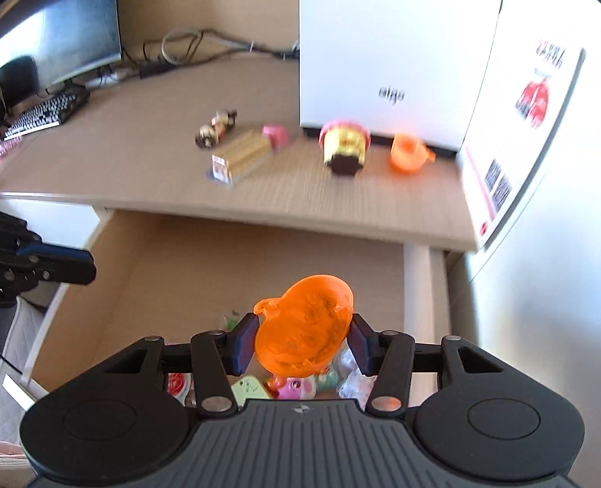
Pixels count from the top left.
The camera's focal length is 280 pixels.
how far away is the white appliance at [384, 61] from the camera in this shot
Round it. Roughly 23 centimetres.
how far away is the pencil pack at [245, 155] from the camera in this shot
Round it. Roughly 26 centimetres.
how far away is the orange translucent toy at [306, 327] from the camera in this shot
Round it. Roughly 12 centimetres.
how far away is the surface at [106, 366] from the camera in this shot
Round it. Roughly 6 centimetres.
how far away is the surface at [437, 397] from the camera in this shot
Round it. Roughly 5 centimetres.
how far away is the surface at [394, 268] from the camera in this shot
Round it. Roughly 33 centimetres.
